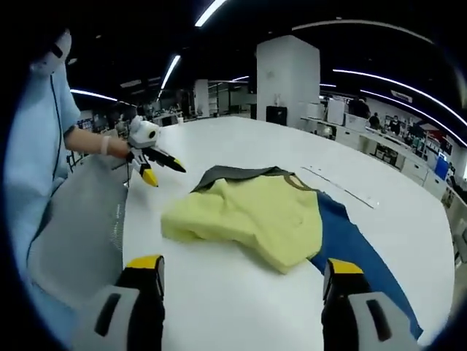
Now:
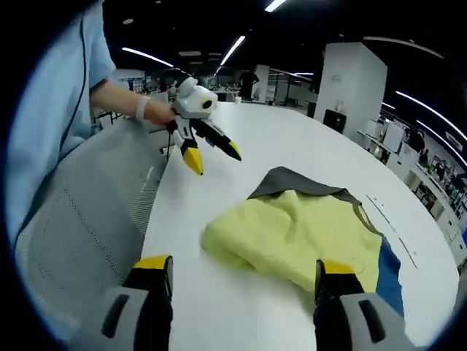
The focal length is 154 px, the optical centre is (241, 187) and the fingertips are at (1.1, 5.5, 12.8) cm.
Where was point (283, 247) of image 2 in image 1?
[222, 219]
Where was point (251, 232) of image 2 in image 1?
[194, 214]
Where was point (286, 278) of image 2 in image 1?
[230, 239]
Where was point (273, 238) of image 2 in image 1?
[212, 215]
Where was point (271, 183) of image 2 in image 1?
[206, 178]
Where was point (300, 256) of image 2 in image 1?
[237, 222]
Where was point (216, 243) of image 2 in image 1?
[171, 226]
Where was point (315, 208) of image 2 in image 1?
[246, 187]
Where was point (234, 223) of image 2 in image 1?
[180, 209]
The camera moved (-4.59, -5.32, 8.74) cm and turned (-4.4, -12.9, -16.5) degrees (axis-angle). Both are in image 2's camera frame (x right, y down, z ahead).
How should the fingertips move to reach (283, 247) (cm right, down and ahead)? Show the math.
In image 1: (222, 219)
Lens distortion: too large to triangulate
Depth by eye ~ 19.1 cm
Right of the camera ~ 5.6 cm
Down from the camera ~ 8.1 cm
From the fingertips = (right, down, depth) - fingertips = (5.6, 8.1, 19.1) - (1.1, 5.5, 12.8) = (4.5, 2.6, 6.3) cm
Is that point where the fingertips would close? no
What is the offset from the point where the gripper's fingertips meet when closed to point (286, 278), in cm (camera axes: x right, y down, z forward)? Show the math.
In image 1: (230, 239)
Lens distortion: too large to triangulate
Depth by eye ~ 16.5 cm
Right of the camera ~ 5.7 cm
Down from the camera ~ 11.5 cm
From the fingertips = (right, down, depth) - fingertips = (5.7, 11.5, 16.5) - (1.1, 5.5, 12.8) = (4.6, 6.0, 3.7) cm
Is that point where the fingertips would close? no
